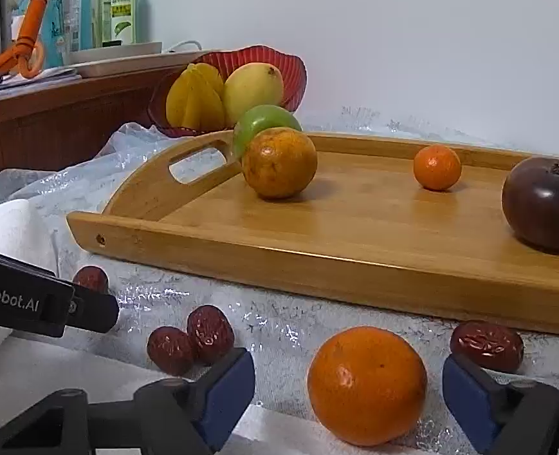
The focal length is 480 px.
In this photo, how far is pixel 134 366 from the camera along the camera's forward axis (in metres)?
0.20

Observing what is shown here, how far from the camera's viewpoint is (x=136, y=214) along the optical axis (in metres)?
0.31

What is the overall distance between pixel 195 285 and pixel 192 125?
357mm

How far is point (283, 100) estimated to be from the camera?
1.903 feet

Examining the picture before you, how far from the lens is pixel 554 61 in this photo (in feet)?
1.95

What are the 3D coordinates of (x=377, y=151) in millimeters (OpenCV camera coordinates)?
(91, -72, 441)

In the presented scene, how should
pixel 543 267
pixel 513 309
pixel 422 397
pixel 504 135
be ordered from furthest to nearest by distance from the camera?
pixel 504 135 > pixel 543 267 > pixel 513 309 > pixel 422 397

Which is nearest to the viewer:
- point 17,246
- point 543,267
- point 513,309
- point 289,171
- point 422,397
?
point 422,397

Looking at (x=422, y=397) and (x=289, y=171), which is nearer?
(x=422, y=397)

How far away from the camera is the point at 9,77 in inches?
23.95

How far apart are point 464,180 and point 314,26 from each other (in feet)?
1.66

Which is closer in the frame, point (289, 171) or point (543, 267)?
point (543, 267)

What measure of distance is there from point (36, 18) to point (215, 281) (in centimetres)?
54.4

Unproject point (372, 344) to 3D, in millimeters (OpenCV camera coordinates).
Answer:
(29, 37, 148)

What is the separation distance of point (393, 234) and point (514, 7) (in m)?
0.54

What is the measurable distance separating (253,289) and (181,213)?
10.8 centimetres

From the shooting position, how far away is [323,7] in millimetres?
741

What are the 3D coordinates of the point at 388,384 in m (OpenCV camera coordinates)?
(0.033, 0.049, 0.141)

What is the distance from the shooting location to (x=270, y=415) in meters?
0.17

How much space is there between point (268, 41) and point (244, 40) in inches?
1.99

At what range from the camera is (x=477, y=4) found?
623mm

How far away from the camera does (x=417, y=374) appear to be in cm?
14.5

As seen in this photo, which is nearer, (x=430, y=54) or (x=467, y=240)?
(x=467, y=240)
